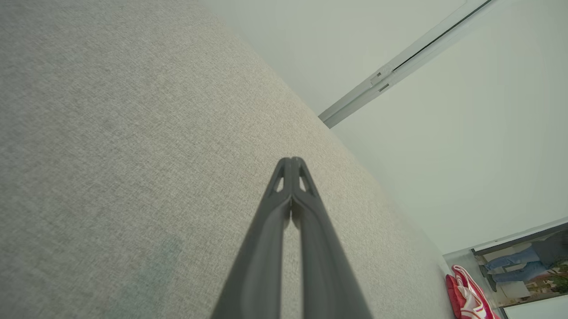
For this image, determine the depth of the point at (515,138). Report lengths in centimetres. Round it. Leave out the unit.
69

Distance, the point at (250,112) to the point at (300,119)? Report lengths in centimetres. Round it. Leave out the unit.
12

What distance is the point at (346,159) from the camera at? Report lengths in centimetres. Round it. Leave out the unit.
43

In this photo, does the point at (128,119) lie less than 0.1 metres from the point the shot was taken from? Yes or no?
No.

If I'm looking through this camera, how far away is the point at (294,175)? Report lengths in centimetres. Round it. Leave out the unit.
9

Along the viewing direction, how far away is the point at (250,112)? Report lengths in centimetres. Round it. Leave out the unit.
28

